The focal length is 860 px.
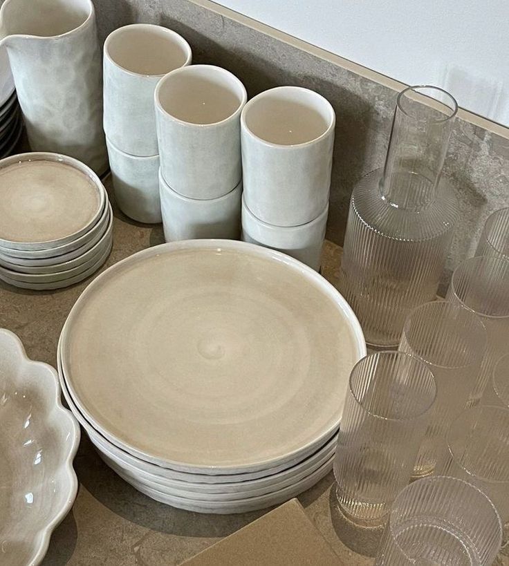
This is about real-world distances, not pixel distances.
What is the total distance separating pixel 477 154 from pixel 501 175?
0.03 meters

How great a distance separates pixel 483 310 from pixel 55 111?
497 millimetres

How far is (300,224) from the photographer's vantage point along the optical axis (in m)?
0.83

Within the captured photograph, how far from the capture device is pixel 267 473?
2.30ft

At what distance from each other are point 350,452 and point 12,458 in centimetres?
30

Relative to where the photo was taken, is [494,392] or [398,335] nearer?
[494,392]

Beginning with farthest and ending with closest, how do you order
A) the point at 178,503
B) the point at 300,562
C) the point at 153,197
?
the point at 153,197 → the point at 178,503 → the point at 300,562

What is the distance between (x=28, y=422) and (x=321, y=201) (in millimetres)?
340

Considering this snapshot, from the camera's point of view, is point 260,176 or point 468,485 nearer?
point 468,485

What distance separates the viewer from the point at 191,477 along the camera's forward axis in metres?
0.70

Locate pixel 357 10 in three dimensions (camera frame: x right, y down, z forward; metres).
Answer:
(0.09, -0.25, 0.78)

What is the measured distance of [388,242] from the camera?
0.78 metres

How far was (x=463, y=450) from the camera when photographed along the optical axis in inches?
26.8

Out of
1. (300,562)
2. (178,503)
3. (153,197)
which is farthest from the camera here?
(153,197)

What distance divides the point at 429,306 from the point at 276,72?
30 cm

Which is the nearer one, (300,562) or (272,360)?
(300,562)

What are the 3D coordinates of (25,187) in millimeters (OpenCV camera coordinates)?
(-245, -102, 918)

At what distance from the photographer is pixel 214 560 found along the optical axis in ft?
2.01

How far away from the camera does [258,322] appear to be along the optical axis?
809 mm

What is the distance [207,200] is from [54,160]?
0.20m

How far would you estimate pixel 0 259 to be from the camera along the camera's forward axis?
2.88ft

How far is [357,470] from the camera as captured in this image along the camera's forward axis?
69 centimetres

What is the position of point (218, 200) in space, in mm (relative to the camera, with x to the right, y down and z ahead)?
(-36, -82, 849)
